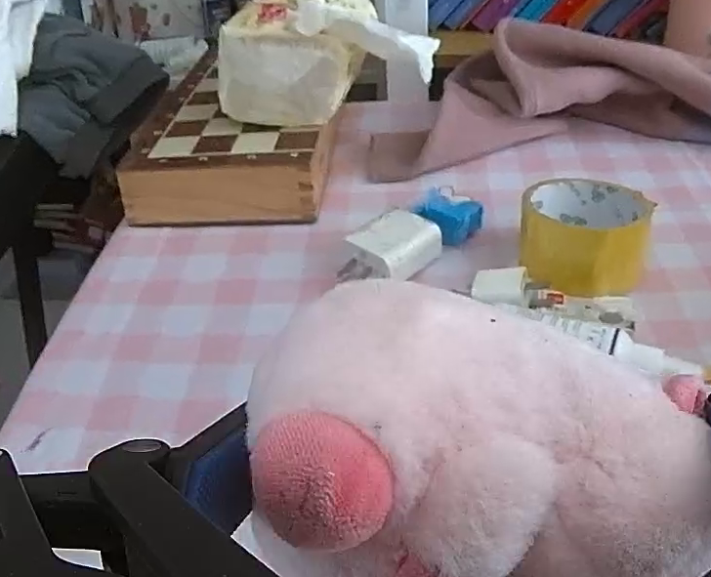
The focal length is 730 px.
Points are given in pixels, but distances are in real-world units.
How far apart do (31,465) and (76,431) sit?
0.032 meters

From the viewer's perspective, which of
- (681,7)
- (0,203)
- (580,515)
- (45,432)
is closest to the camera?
(580,515)

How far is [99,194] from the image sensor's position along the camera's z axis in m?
0.988

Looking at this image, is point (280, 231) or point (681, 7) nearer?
point (280, 231)

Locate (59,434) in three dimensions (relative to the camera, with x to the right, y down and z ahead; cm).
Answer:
(-16.2, 7.9, 36.6)

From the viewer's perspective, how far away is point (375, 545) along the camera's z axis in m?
0.109

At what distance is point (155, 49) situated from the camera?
773 mm

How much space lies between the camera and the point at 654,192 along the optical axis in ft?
1.699

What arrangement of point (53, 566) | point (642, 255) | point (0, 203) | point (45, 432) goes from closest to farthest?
point (53, 566)
point (45, 432)
point (642, 255)
point (0, 203)

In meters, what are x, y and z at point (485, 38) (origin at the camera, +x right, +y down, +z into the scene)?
(0.125, -0.249, 0.688)

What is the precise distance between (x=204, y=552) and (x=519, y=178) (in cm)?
50.1

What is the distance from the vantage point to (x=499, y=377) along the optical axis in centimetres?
11.9

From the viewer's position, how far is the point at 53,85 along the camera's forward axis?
0.608m

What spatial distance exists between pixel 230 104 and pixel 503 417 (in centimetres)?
44.7

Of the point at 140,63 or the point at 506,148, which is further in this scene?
the point at 140,63

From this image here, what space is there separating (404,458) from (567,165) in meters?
0.490

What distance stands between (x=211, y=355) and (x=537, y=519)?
0.322m

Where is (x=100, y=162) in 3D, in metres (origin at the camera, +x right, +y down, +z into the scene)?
(-0.239, -0.110, 0.639)

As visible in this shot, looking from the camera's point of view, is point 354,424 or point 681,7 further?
point 681,7

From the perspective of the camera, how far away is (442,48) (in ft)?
2.200

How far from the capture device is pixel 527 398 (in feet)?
0.386

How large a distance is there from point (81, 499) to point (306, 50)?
43.7cm

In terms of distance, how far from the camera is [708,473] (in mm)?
112
